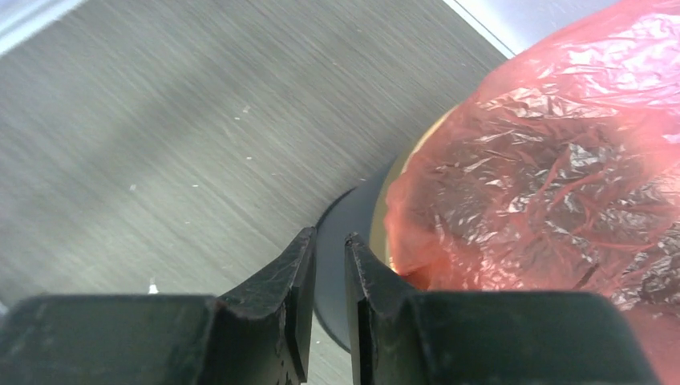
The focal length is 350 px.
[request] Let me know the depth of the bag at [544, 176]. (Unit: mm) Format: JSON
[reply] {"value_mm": 201}
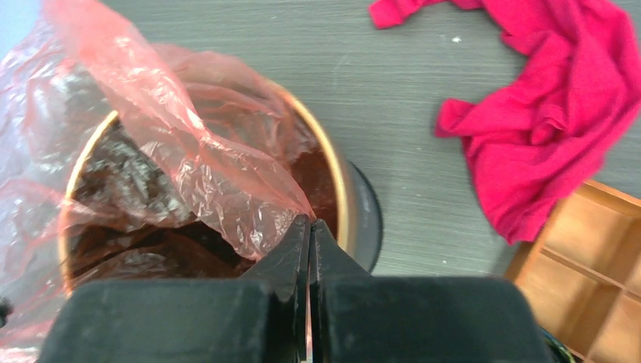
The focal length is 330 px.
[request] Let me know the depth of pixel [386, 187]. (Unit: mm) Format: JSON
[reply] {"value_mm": 451}
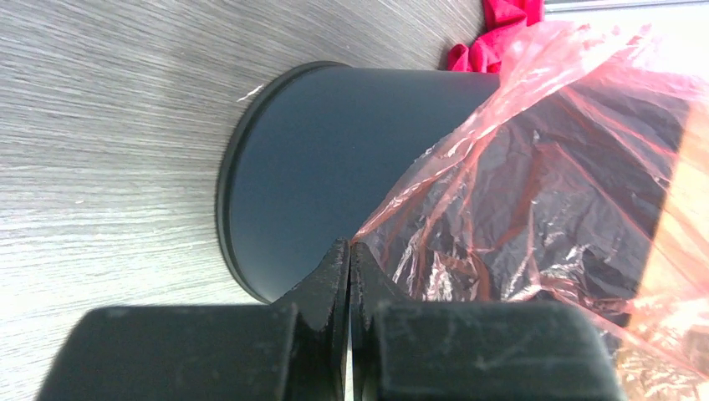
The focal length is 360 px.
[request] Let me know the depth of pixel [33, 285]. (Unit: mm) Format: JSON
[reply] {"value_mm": 189}
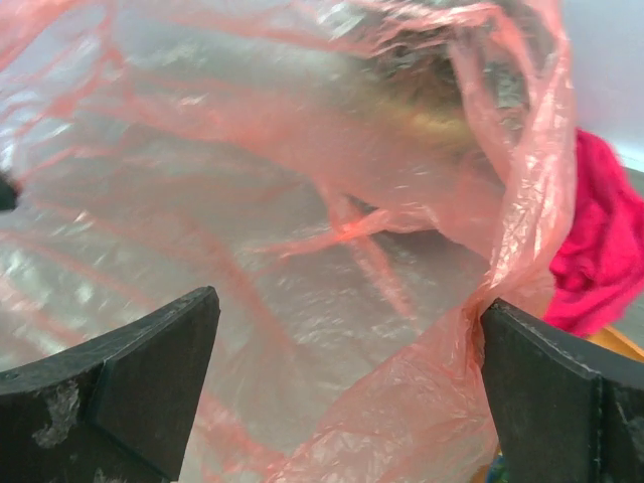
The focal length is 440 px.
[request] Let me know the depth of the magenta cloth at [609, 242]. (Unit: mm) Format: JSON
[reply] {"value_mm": 535}
